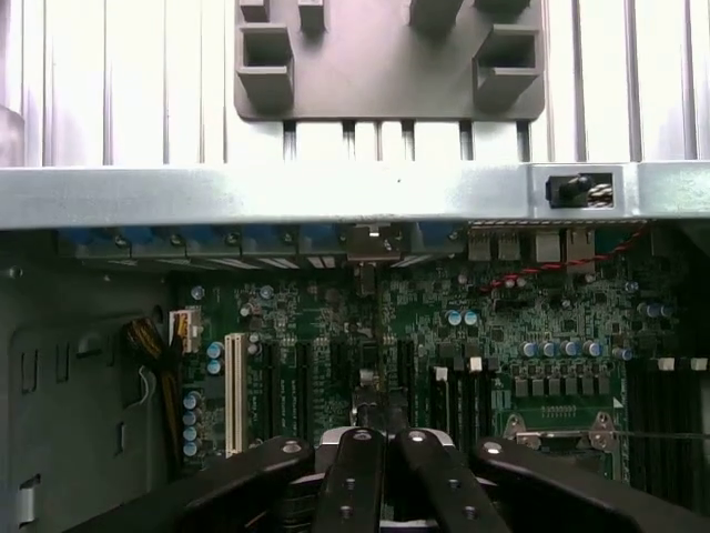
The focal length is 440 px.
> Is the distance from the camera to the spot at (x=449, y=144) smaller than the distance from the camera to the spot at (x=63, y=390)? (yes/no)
no
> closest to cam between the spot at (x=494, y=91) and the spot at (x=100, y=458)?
spot at (x=100, y=458)
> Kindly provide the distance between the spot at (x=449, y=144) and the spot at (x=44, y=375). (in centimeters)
25.7
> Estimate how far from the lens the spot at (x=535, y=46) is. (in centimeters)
25.5
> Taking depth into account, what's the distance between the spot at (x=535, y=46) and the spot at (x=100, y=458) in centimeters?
31.2
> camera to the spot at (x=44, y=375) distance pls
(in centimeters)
15.2
